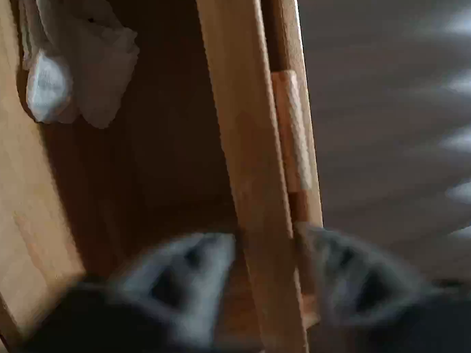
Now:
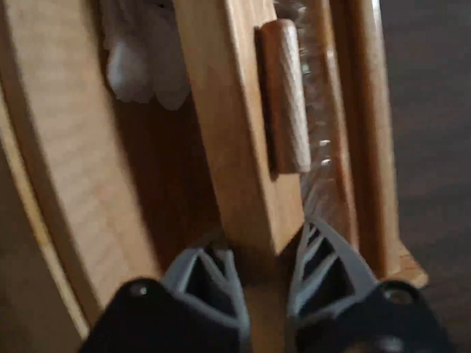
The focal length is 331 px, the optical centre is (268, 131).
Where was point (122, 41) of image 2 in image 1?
[44, 61]
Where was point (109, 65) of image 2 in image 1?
[29, 87]
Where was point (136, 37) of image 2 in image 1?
[59, 56]
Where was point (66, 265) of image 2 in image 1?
out of view
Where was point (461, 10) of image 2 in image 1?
[396, 26]
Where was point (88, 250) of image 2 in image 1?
[8, 283]
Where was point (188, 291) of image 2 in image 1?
on the gripper
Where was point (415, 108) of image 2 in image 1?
[353, 118]
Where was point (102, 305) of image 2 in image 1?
[26, 338]
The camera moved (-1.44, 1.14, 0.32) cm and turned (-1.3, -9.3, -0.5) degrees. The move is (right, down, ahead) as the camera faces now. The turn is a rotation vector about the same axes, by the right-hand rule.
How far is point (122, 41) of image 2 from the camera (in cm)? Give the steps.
Same point in image 1: (44, 61)
Lens distortion: too large to triangulate
Depth by eye ≈ 24.0 cm
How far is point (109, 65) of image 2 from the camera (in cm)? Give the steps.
Same point in image 1: (29, 87)
Lens distortion: too large to triangulate
Depth by eye ≈ 23.1 cm
